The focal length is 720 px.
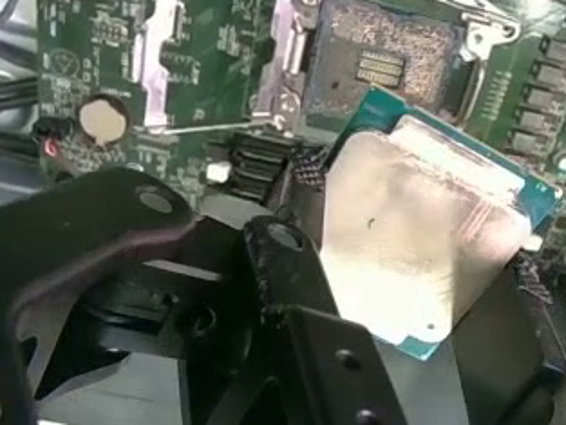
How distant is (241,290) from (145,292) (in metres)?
0.014

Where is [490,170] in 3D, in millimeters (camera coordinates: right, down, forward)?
(40, -8, 137)

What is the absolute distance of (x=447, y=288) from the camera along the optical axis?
14.9cm

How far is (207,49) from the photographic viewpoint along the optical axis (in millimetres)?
313

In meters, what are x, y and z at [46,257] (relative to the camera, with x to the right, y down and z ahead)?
(-0.027, 0.005, 0.085)

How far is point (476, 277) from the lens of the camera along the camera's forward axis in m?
0.147

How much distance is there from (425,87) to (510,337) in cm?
19.0

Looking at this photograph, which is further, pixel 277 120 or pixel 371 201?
pixel 277 120

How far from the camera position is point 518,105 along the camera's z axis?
0.308m

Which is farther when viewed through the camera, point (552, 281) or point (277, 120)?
point (552, 281)

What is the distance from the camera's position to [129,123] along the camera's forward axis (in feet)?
1.091

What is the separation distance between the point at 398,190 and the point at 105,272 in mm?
65

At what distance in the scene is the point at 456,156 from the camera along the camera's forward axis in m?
0.136

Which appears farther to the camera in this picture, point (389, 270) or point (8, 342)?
point (389, 270)

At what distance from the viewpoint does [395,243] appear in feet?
0.477

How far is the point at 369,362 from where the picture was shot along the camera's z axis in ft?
0.286

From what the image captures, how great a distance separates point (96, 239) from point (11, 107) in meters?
0.278

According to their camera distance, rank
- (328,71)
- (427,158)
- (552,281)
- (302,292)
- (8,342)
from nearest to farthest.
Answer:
(8,342) < (302,292) < (427,158) < (328,71) < (552,281)

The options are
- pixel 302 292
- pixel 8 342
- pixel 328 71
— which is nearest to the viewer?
pixel 8 342

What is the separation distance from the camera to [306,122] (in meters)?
0.321

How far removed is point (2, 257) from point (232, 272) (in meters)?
0.036

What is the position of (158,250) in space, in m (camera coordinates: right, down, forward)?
(-0.017, 0.005, 0.101)
